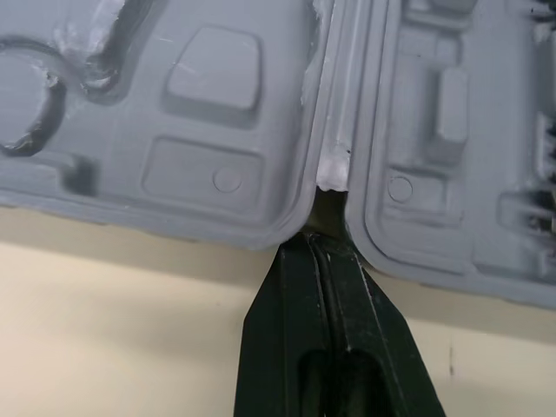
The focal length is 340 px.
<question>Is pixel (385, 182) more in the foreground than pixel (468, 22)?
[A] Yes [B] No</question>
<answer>[A]</answer>
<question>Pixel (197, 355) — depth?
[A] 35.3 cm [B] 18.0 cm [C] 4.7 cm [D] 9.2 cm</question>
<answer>[D]</answer>
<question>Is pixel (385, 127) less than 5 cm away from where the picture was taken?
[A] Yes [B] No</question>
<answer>[B]</answer>
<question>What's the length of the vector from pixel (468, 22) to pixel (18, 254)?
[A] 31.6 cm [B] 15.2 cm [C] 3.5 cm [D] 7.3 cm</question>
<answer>[B]</answer>
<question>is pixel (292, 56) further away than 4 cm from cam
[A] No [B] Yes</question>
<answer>[B]</answer>
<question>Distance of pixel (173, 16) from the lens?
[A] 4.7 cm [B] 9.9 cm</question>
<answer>[B]</answer>
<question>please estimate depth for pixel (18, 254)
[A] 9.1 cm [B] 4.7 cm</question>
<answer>[A]</answer>
